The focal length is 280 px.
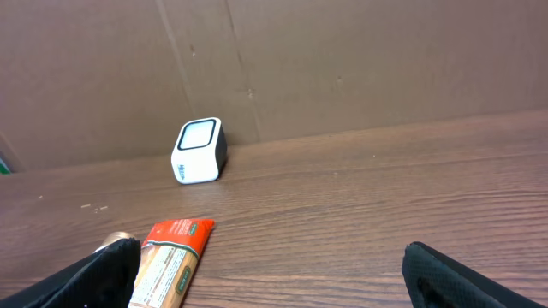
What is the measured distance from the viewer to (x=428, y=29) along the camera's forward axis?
511 mm

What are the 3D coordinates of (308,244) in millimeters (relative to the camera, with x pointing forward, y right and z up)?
(345, 46, -114)

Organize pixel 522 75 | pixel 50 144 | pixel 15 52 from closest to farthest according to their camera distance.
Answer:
1. pixel 522 75
2. pixel 15 52
3. pixel 50 144

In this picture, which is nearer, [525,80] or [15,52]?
[525,80]

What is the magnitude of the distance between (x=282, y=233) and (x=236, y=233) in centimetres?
6.6

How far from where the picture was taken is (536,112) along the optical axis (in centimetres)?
53.0

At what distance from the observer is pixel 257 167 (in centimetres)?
55.7

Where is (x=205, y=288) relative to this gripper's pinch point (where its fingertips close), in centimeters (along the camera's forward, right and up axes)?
(22.1, -7.6, -12.0)

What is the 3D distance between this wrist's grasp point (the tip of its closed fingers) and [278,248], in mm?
268

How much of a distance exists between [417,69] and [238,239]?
46.8cm

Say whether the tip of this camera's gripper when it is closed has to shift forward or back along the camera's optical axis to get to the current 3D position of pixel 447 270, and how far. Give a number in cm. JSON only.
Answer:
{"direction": "back", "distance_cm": 2.2}

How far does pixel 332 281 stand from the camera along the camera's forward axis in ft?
0.956

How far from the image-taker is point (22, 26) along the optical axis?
0.643m

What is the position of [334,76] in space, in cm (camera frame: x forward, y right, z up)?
(57.9, 13.1, 15.9)

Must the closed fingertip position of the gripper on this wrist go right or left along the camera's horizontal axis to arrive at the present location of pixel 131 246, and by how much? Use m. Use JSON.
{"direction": "left", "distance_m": 0.046}

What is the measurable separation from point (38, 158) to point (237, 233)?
792 mm

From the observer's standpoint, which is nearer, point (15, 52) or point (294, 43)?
point (294, 43)

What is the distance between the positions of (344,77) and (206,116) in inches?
12.95

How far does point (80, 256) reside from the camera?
412 mm

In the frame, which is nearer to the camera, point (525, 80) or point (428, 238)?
point (428, 238)

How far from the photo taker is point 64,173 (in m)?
0.752

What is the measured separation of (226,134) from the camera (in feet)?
2.242

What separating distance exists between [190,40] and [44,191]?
50.5 centimetres

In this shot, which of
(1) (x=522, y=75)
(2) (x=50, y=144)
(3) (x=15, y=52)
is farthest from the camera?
(2) (x=50, y=144)

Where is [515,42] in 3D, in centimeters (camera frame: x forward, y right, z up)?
(49.8, 44.0, 20.0)

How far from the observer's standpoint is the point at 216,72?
2.018 feet

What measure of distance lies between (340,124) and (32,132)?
2.795 feet
